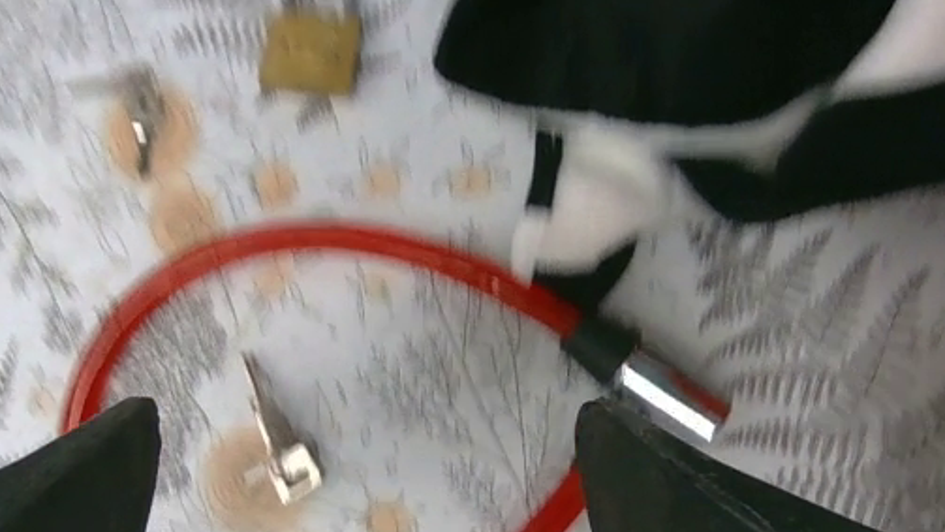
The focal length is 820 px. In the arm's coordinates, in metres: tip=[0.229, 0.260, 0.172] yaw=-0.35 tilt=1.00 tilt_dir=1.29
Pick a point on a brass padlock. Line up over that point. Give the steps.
Brass padlock: at (312, 31)
Spot straight below the gripper: (414, 419)
Offset right in the picture ≈ -0.037 m
Offset up in the picture ≈ 0.149 m
Picture right, in the arm's axes = (cos(yaw), sin(yaw)) = (cos(-0.35), sin(-0.35)) = (0.939, -0.343)
Picture up, in the arm's axes = (-sin(yaw), cos(yaw)) = (0.343, 0.939)
Move = offset right * picture right + offset up * picture up = -0.037 * (0.939, -0.343) + 0.149 * (0.343, 0.939) = (0.016, 0.153) m
New position = tip + move = (0.229, 0.260) + (0.016, 0.153) = (0.245, 0.413) m
Length of the move = sqrt(0.016^2 + 0.153^2) = 0.154 m
Lined up before moving (within 0.02 m)? 0.154 >= 0.02, so no
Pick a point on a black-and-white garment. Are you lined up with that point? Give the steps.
Black-and-white garment: at (793, 34)
Spot straight below the gripper: (414, 419)
Offset right in the picture ≈ 0.114 m
Offset up in the picture ≈ 0.110 m
Picture right, in the arm's axes = (cos(yaw), sin(yaw)) = (cos(-0.35), sin(-0.35)) = (0.939, -0.343)
Picture up, in the arm's axes = (-sin(yaw), cos(yaw)) = (0.343, 0.939)
Move = offset right * picture right + offset up * picture up = 0.114 * (0.939, -0.343) + 0.110 * (0.343, 0.939) = (0.145, 0.064) m
New position = tip + move = (0.229, 0.260) + (0.145, 0.064) = (0.374, 0.324) m
Length of the move = sqrt(0.145^2 + 0.064^2) = 0.158 m
Lined up (within 0.02 m)? 0.158 >= 0.02, so no
